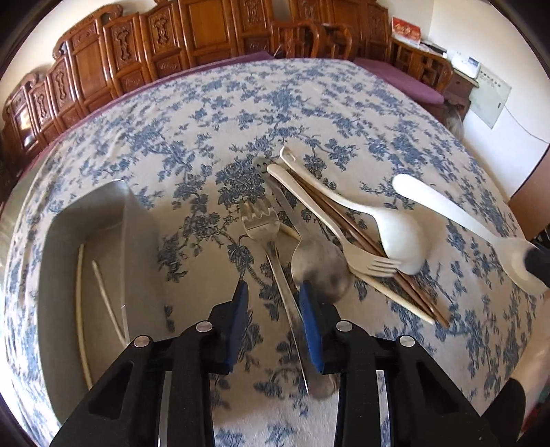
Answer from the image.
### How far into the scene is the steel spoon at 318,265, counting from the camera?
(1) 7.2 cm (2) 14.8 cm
2

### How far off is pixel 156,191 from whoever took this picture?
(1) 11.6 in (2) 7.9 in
2

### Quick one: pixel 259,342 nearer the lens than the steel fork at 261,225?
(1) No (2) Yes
2

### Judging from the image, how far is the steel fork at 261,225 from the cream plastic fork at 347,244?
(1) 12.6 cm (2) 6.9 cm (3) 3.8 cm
2

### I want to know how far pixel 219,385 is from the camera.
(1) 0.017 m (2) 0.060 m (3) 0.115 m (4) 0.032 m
3

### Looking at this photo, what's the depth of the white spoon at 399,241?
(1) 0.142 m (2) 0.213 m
1

